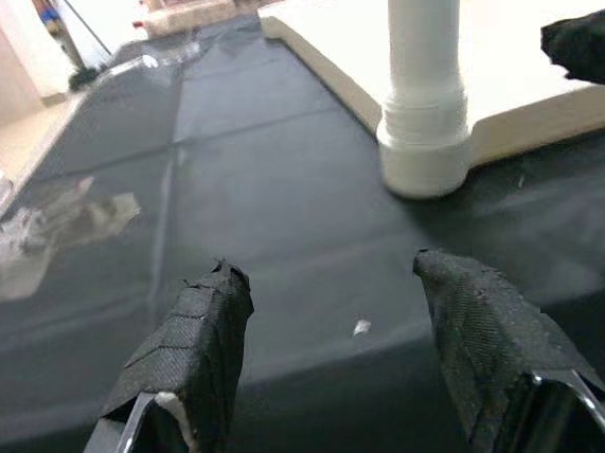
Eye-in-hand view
| camera range to the spot at 92,199 | 13.5 in |
| viewer distance to the spot at 236,231 | 10.6 in |
| the spot at 144,162 distance to camera | 14.9 in |
